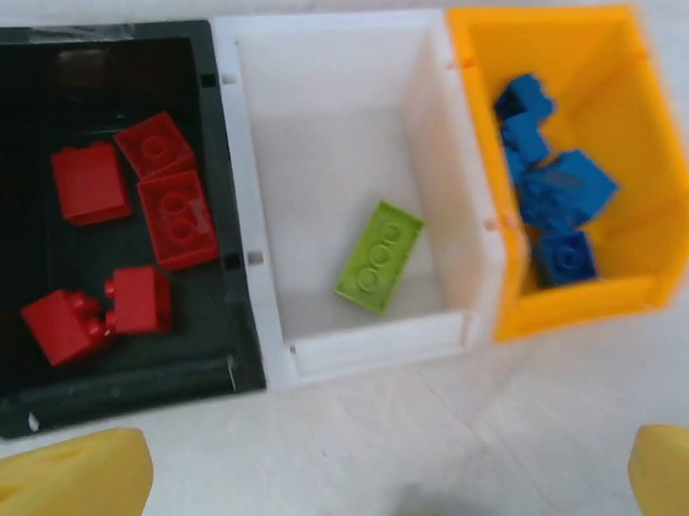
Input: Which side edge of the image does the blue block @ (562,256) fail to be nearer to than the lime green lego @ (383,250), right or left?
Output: left
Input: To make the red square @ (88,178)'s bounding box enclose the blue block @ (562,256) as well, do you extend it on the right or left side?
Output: right
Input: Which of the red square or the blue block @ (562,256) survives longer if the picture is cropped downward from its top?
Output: the blue block
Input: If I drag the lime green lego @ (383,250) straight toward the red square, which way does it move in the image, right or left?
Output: left
